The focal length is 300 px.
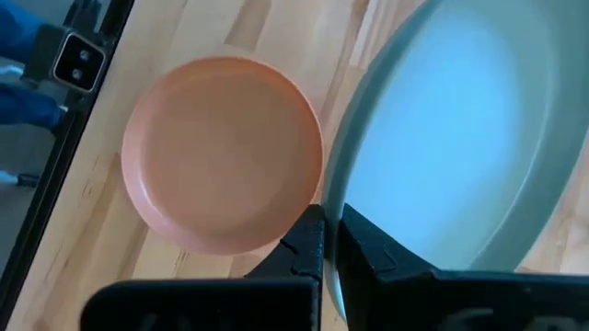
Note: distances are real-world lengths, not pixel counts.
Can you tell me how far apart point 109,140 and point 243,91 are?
0.466 feet

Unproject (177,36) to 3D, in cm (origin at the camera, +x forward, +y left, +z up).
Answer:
(30.2, 12.6, 13.3)

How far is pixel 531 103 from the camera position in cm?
17.0

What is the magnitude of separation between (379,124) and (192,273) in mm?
251

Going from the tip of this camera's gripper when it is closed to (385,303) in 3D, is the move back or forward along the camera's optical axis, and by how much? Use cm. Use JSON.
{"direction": "back", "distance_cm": 5.3}

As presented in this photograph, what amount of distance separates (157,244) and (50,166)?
0.133m

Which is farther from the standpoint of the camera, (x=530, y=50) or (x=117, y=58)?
(x=117, y=58)

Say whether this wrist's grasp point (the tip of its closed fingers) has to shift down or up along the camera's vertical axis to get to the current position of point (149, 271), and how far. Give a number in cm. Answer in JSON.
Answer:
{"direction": "down", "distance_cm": 8.4}

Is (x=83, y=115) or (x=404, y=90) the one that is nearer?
(x=404, y=90)

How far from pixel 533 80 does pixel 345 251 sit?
6.25 inches

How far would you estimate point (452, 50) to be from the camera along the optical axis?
122 millimetres

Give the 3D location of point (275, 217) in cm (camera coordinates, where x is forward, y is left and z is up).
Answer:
(28.5, 2.3, -4.9)

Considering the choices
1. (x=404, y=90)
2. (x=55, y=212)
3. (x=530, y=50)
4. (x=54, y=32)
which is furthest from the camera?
(x=55, y=212)

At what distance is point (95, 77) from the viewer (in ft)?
0.929

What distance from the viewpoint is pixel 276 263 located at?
0.210 feet

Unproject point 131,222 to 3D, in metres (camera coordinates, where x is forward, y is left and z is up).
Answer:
(0.291, 0.166, -0.056)

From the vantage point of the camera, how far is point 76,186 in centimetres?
29.2

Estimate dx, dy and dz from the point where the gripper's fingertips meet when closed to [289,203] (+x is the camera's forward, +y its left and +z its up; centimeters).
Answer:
(17.6, 2.1, -1.7)

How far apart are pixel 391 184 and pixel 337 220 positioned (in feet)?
0.163

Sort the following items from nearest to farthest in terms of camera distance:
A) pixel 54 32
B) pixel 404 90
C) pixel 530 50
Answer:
pixel 404 90 → pixel 530 50 → pixel 54 32

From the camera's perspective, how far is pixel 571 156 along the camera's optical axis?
0.603ft

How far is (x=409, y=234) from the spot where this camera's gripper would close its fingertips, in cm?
5.9

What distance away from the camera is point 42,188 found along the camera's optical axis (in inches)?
11.47

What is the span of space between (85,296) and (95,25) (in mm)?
262

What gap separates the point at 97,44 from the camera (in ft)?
0.915

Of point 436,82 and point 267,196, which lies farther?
point 267,196

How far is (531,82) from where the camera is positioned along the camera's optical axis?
6.41 inches
